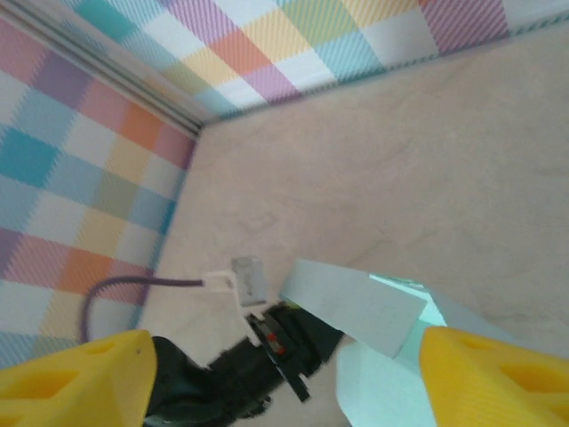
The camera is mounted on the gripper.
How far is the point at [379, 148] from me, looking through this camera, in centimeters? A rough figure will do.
51 centimeters
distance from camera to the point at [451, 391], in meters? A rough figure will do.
0.08 meters
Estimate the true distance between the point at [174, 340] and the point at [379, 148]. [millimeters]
496 millimeters
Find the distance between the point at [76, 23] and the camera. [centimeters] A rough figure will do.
66 centimeters
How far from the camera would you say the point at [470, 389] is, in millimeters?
69 millimeters
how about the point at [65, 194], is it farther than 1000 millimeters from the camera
no
